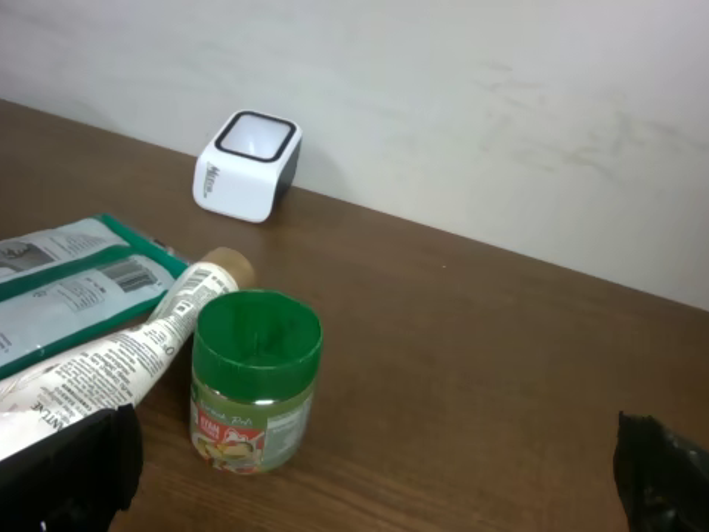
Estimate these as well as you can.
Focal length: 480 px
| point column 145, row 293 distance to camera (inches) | 14.5 |
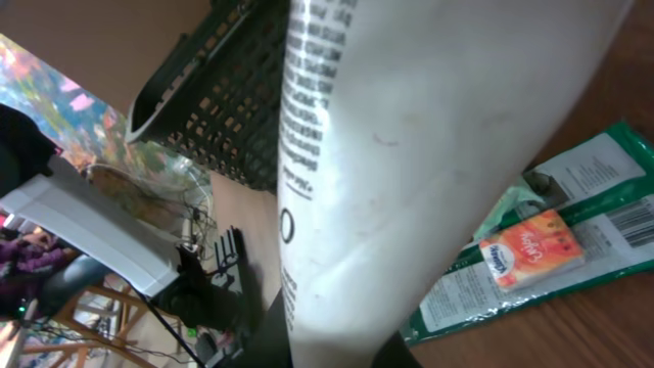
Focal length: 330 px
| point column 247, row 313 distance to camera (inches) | 20.7 |
